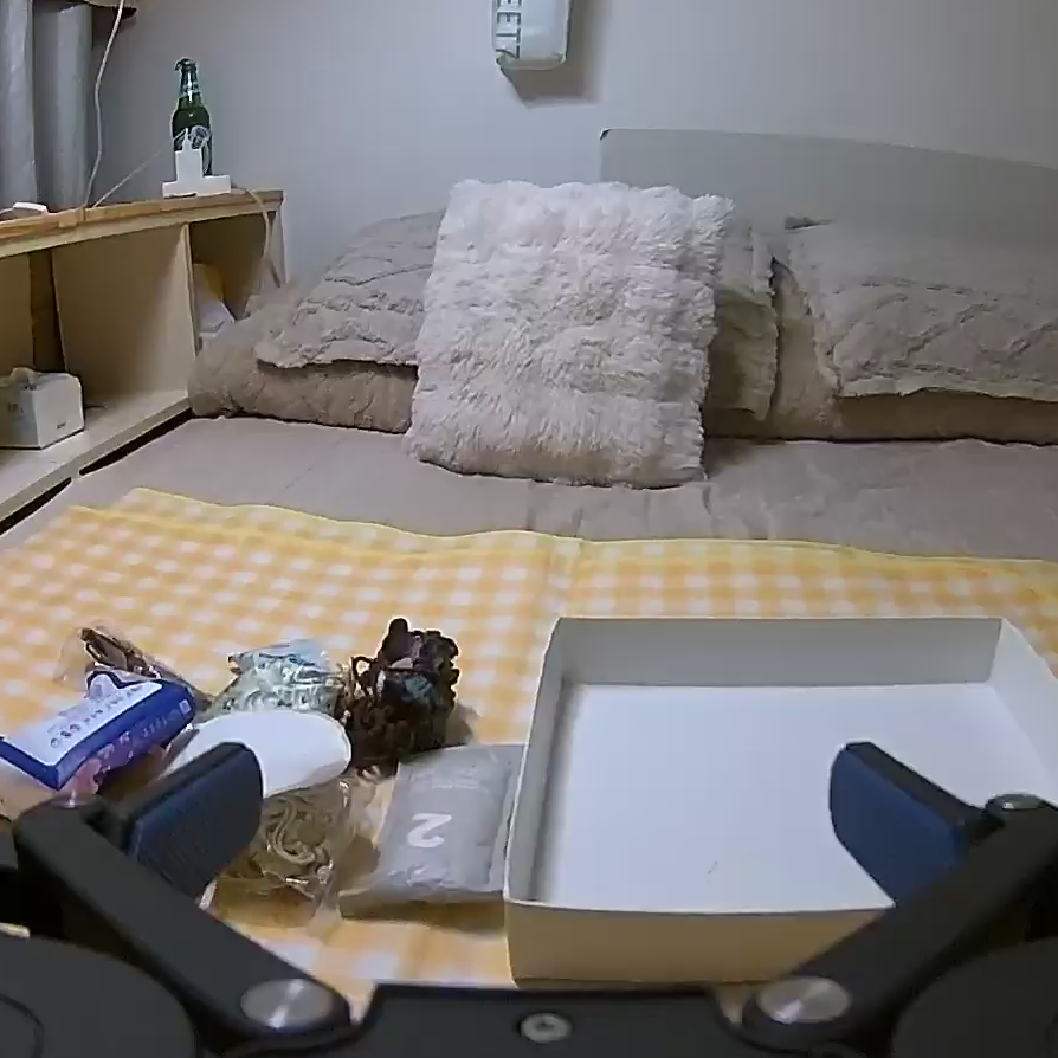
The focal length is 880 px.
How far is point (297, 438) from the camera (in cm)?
110.8
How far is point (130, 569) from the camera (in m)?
0.72
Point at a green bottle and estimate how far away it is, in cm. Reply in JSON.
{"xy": [188, 123], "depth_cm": 132.5}
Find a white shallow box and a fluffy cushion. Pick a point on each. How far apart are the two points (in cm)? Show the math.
White shallow box: at (675, 845), depth: about 43.8 cm
Fluffy cushion: at (569, 310), depth: about 97.5 cm
Gap in the image plane: about 41.5 cm
Depth gap = 97.5 - 43.8 = 53.7 cm
Straight-line distance = sqrt(gap in the image plane^2 + depth gap^2) = sqrt(41.5^2 + 53.7^2) = 67.9 cm
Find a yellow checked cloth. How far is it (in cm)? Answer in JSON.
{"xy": [201, 584], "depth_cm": 71.6}
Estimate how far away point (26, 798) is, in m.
0.38
